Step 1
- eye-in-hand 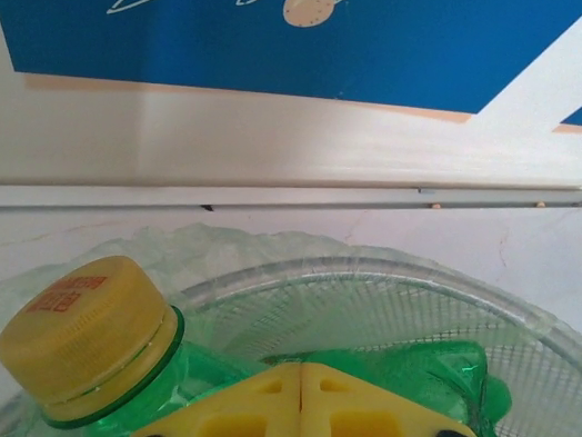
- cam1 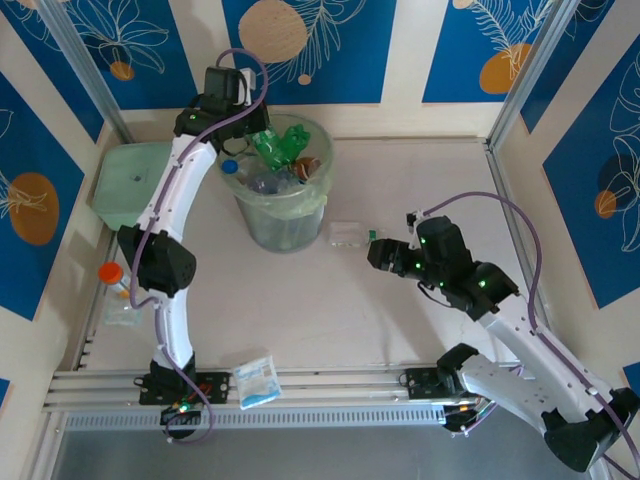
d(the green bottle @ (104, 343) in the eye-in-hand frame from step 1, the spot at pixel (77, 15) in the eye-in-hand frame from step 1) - 25.3 centimetres
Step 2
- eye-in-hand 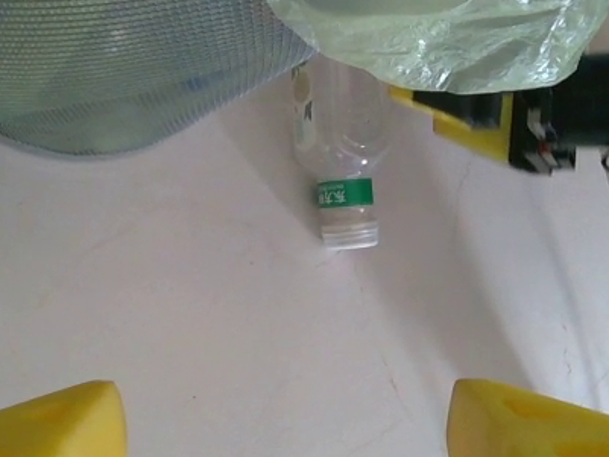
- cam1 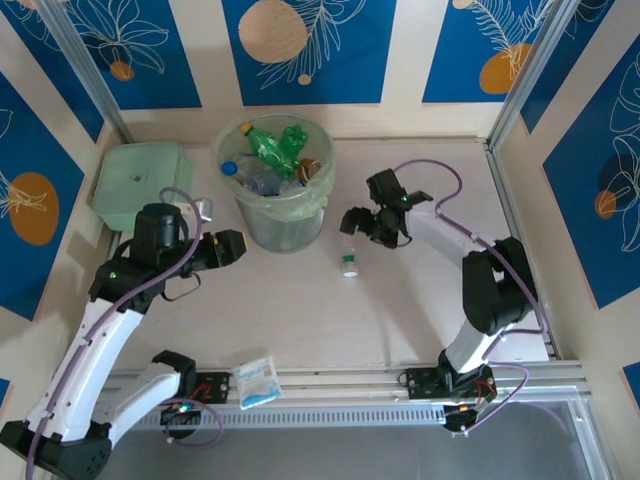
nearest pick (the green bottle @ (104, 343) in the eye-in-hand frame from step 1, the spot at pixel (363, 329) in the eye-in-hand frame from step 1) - The green bottle @ (104, 343) in the eye-in-hand frame from step 1
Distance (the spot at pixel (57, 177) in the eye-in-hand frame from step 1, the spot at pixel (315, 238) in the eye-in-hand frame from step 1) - 26.5 centimetres
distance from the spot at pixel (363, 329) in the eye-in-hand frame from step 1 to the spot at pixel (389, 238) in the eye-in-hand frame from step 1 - 35.8 centimetres
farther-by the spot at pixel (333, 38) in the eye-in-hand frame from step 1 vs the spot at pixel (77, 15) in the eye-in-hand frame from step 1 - 5.6 centimetres
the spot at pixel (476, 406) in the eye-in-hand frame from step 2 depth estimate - 8.5 centimetres
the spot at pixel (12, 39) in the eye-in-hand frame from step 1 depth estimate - 28.1 centimetres
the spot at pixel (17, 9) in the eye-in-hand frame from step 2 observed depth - 20.1 centimetres
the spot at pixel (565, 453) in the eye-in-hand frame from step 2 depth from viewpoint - 7.3 centimetres
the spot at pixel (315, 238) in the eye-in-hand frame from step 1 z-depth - 47.1 centimetres
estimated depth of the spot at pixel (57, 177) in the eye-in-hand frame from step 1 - 42.0 centimetres
